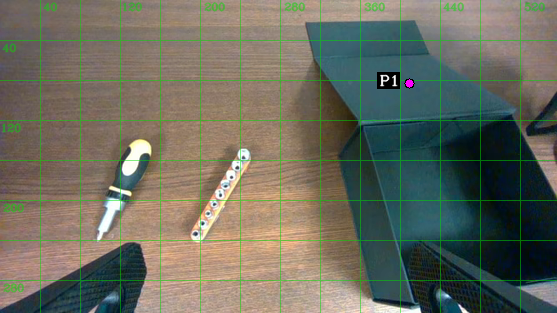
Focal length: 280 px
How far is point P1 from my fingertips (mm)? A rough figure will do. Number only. 365
